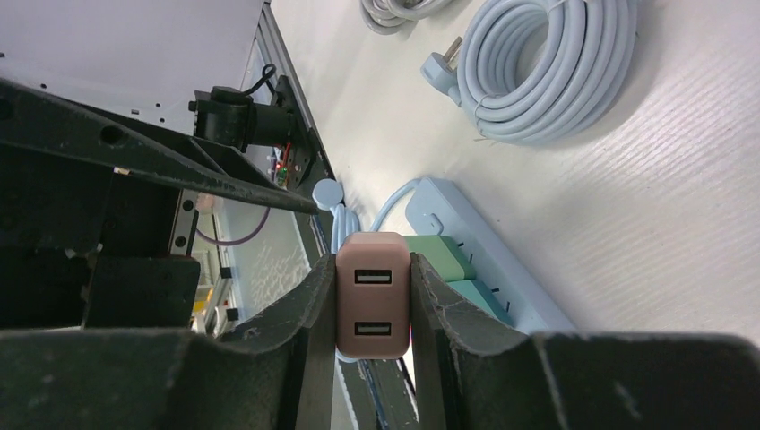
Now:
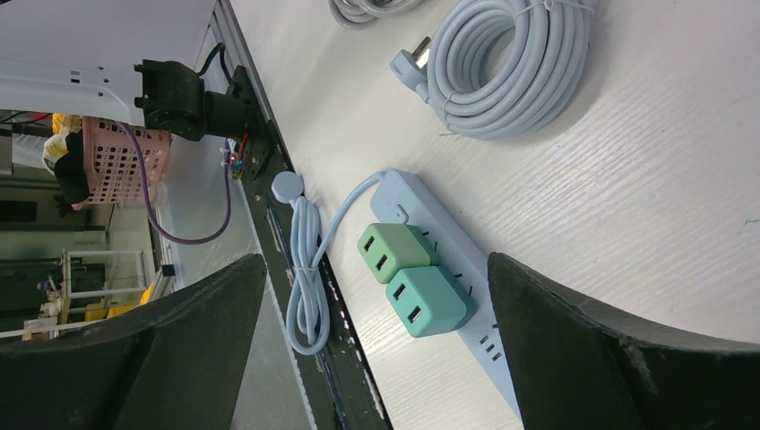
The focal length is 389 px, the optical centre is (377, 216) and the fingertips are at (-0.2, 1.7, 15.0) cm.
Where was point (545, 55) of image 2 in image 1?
[583, 51]
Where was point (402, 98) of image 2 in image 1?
[435, 102]
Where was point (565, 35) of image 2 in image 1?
[606, 28]
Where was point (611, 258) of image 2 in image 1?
[668, 275]
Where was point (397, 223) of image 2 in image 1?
[431, 234]
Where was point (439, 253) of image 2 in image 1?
[474, 265]
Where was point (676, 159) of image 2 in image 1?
[746, 163]
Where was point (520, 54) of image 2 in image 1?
[554, 51]
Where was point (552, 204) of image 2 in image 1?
[598, 214]
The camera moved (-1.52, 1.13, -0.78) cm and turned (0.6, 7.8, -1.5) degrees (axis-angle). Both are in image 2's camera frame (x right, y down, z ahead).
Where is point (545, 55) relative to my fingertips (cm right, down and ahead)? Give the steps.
In image 1: (583, 51)
Lens distortion: small
Corrected for the turn = (583, 51) rotated by (-0.6, -7.8, 1.5) degrees = (523, 70)
Shift in x = 523 - 545 = -22 px
Pixels from centre = 523 - 377 = 146 px
Depth = (focal length × move right - pixels from centre × move ahead) / shift = (389 × (-1.52) - 146 × (-0.78)) / (-22) = (-591.28 - (-113.88)) / (-22) = -477.4 / (-22) = 21.7 cm
Right of the camera = (x - centre x) × depth / focal length = (545 - 377) × 21.7 / 389 = 9.4 cm
Down from the camera = (y - centre y) × depth / focal length = (55 - 216) × 21.7 / 389 = -9.0 cm
Offset = (right, down, depth) - fingertips = (9.4, -9.0, 21.7) - (-0.2, 1.7, 15.0) = (9.6, -10.7, 6.7) cm
If I closed now, would that point be between the fingertips? no
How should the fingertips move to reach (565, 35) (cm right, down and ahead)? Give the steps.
In image 1: (606, 28)
Lens distortion: small
Corrected for the turn = (606, 28) rotated by (-0.6, -7.8, 1.5) degrees = (543, 50)
Shift in x = 543 - 565 = -22 px
Pixels from centre = 543 - 377 = 166 px
Depth = (focal length × move right - pixels from centre × move ahead) / shift = (389 × (-1.52) - 166 × (-0.78)) / (-22) = (-591.28 - (-129.48)) / (-22) = -461.8 / (-22) = 21.0 cm
Right of the camera ≈ 10.3 cm
Down from the camera ≈ -9.9 cm
Offset = (right, down, depth) - fingertips = (10.3, -9.9, 21.0) - (-0.2, 1.7, 15.0) = (10.5, -11.6, 6.0) cm
If I closed now, would that point be between the fingertips? no
